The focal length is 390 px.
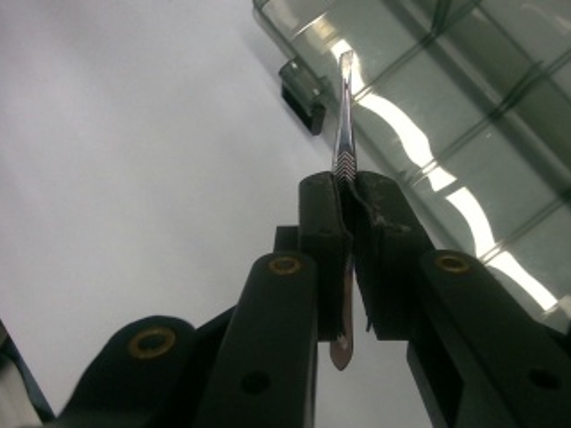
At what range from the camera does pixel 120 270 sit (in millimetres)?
212

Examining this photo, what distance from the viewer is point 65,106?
0.226m

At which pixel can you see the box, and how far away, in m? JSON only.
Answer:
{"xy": [562, 115], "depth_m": 0.163}

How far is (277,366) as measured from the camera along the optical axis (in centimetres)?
5.3

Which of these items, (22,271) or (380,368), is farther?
(22,271)

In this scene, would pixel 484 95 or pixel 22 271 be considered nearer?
pixel 484 95

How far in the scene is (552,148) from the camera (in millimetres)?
162

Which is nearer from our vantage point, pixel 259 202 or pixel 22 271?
pixel 259 202

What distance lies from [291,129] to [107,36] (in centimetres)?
12.0

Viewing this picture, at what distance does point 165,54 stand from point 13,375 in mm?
198

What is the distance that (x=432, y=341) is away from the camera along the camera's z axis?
0.225ft

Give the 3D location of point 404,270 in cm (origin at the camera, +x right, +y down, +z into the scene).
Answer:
(2.4, 1.1, 7.6)

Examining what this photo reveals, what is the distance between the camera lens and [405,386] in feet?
0.578

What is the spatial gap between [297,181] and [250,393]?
0.148 m

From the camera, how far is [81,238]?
0.219 meters

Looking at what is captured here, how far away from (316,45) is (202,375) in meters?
0.174

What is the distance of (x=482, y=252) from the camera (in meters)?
0.169

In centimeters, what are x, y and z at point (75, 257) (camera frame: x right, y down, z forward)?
(-11.3, 2.4, 21.8)
